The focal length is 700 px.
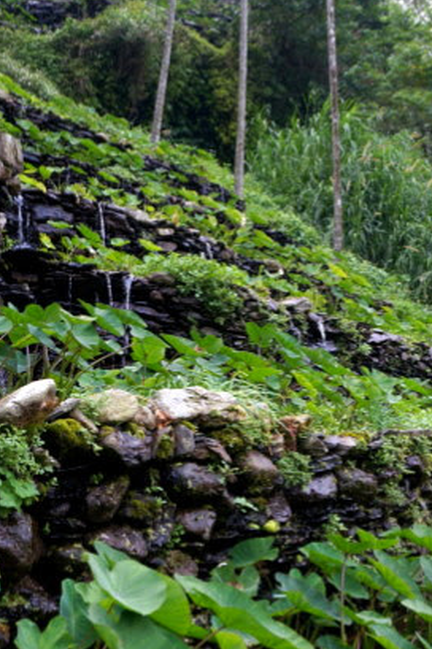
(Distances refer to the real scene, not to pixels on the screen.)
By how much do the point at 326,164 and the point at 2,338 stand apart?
7.08 m

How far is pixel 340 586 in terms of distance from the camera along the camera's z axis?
2.21 metres

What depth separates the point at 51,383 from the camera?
6.26ft

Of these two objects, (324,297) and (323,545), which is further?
(324,297)

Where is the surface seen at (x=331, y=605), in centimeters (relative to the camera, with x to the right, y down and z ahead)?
(36, 87, 211)

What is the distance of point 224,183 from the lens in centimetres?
835

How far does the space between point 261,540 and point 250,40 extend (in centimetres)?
1099

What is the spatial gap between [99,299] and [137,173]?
2810mm

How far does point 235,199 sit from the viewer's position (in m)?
7.51

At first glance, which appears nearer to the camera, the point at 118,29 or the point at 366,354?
the point at 366,354

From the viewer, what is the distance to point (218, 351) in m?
3.20

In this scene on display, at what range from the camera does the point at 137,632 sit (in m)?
1.18

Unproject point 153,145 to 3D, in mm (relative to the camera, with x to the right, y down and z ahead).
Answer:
(-709, -2056, 8331)

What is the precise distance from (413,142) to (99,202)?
24.3 feet

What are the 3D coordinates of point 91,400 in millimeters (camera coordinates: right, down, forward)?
(-365, 228, 2086)

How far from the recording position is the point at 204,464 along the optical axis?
7.41 ft

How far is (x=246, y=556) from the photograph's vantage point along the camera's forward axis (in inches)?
79.4

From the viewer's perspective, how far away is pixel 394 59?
11.5 m

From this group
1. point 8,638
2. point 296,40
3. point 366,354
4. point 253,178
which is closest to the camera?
point 8,638

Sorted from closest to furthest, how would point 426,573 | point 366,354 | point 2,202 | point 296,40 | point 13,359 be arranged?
1. point 426,573
2. point 13,359
3. point 2,202
4. point 366,354
5. point 296,40

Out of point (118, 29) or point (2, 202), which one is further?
point (118, 29)

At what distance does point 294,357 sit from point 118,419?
1614 millimetres

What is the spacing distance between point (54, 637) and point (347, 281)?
529cm
